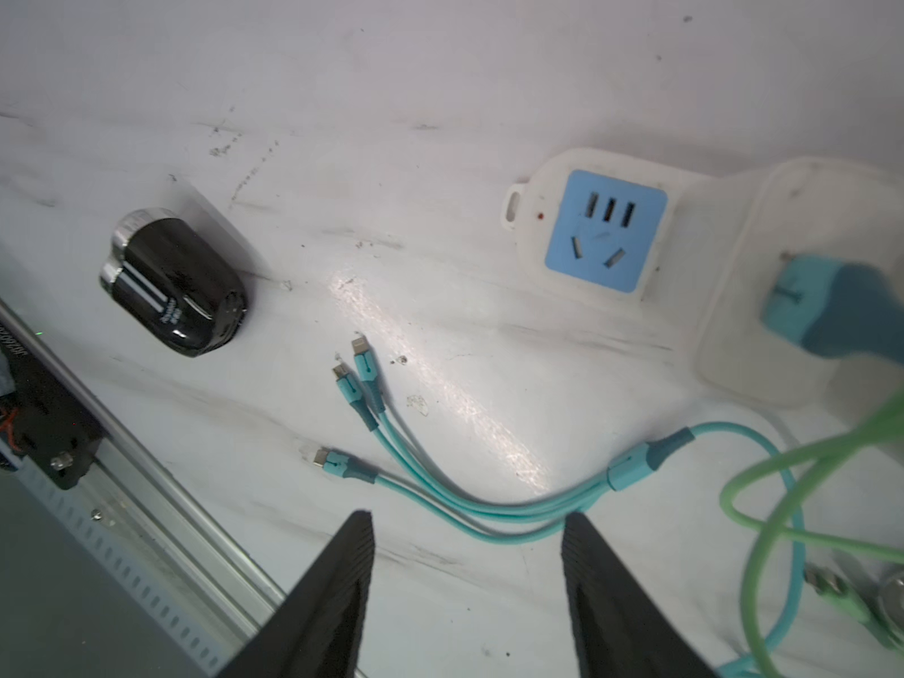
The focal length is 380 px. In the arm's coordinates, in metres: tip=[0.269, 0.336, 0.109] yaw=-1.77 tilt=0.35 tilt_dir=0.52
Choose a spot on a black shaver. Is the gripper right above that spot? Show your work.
Black shaver: at (165, 276)
Going straight down, the gripper lands at: (515, 395)
Offset right in the picture ≈ -0.171 m
Offset up in the picture ≈ 0.051 m
Picture right, in the arm's axes = (cos(yaw), sin(yaw)) = (cos(-1.77), sin(-1.77)) = (-0.198, -0.980)
Picture up, in the arm's axes = (-sin(yaw), cos(yaw)) = (0.980, -0.198)
Move = offset right × picture right + offset up × picture up = -0.171 × (-0.198, -0.980) + 0.051 × (0.980, -0.198) = (0.084, 0.157) m
Target = tip + move = (0.269, 0.336) + (0.084, 0.157) = (0.353, 0.493) m
Distance to move = √(0.084² + 0.157²) = 0.178 m
Lined up (within 0.02 m)? 0.178 ≥ 0.02, so no
